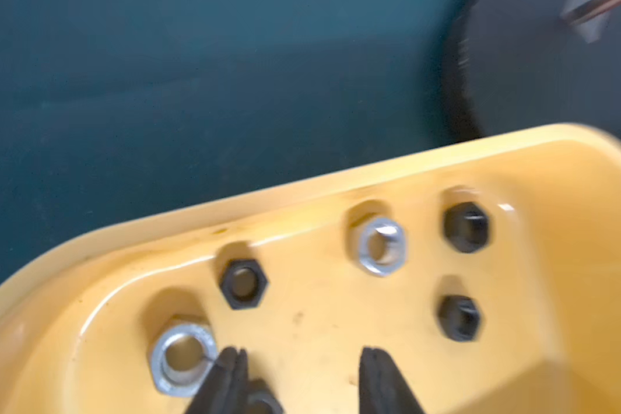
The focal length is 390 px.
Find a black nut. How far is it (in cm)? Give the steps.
Location: (243, 283)
Opposite edges: (220, 284), (267, 284)
Span in pixels = 267 - 220 = 47 px
Real span ≈ 1.9 cm
Depth = focal length × real span / span in pixels = 390 × 1.9 / 47 = 15.8 cm
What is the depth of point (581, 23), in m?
0.221
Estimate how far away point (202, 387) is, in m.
0.081
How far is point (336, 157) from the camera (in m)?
0.184
